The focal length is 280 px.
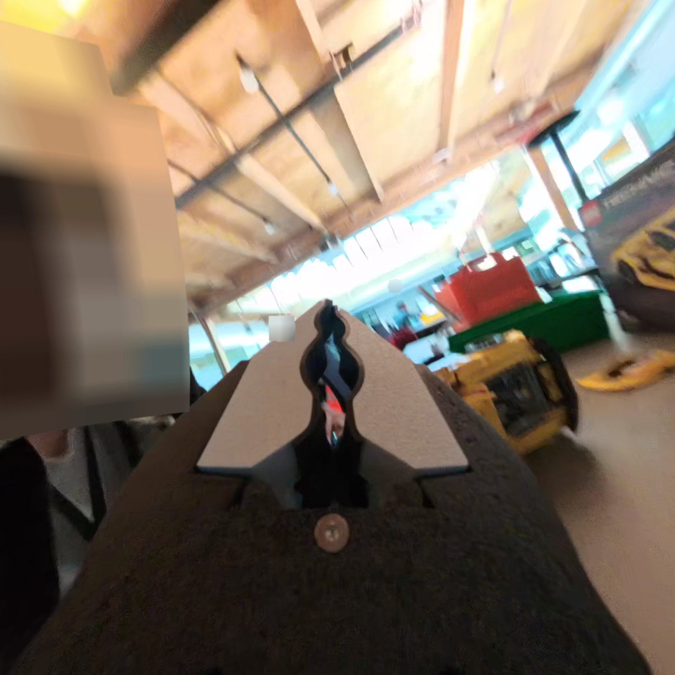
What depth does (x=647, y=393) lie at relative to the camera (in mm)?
323

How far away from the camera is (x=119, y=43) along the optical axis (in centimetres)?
159.5

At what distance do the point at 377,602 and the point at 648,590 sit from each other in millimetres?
215

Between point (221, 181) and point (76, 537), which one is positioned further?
point (221, 181)

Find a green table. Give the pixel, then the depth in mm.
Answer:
[547,321], 569 mm

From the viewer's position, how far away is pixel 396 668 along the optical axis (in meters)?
0.037

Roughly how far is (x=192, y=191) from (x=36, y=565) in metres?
3.454

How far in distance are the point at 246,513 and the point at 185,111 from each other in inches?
129.74

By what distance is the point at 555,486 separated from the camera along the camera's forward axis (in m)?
0.245

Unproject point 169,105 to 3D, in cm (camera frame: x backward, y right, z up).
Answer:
(-226.4, -133.9, 185.6)

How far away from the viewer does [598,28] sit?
12.202ft

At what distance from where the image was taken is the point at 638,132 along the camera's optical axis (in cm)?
429.7

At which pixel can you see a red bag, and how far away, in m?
(489, 288), 1.125 m

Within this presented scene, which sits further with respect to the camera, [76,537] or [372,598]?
[76,537]

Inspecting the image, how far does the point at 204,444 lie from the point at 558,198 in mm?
6153

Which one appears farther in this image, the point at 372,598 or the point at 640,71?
the point at 640,71

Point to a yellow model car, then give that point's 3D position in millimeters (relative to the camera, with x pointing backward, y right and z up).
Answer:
(511,387), at (-302, 186, -53)

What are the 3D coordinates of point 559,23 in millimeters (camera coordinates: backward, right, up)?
(-3172, 2487, 3514)

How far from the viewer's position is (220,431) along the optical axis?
2.85 inches

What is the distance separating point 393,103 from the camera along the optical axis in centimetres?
350.7
